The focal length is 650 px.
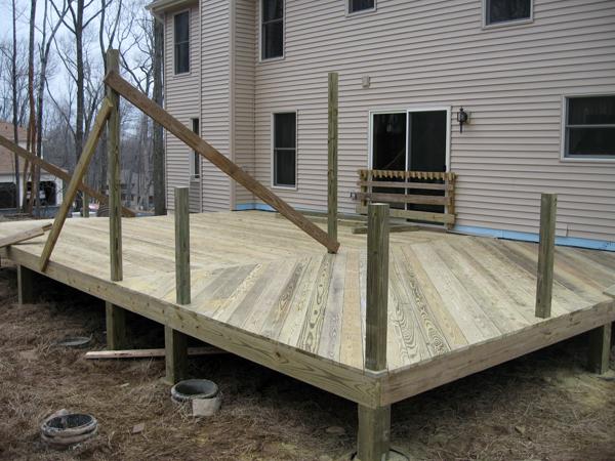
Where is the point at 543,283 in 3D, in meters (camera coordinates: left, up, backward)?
(-1.67, -0.37, -4.61)

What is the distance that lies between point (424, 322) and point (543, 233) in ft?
3.45

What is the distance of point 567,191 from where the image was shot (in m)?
7.79

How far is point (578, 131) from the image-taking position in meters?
7.70

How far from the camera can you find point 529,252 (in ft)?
23.9

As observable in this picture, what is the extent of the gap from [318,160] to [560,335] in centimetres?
697

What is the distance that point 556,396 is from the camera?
4824 millimetres

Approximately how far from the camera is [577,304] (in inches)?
199

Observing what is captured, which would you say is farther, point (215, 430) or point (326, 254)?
point (326, 254)

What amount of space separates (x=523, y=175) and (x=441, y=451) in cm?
514

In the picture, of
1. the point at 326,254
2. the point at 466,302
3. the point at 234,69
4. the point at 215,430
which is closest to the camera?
the point at 215,430

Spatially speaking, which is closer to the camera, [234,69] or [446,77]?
[446,77]

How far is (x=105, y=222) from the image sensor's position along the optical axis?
992 cm

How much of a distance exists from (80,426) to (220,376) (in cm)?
146

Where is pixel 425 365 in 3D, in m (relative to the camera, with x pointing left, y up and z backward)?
(-0.67, -0.76, -3.67)

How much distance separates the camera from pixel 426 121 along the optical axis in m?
9.40

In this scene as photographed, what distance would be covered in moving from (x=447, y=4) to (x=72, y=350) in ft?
21.6

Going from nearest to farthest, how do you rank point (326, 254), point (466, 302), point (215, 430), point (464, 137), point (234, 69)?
1. point (215, 430)
2. point (466, 302)
3. point (326, 254)
4. point (464, 137)
5. point (234, 69)

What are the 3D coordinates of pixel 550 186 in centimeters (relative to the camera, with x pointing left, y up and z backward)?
(-298, 53, -795)

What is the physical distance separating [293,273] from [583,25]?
4590mm

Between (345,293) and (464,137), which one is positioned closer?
(345,293)

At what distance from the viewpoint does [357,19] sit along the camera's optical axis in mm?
10328

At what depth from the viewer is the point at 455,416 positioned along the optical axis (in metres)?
4.44
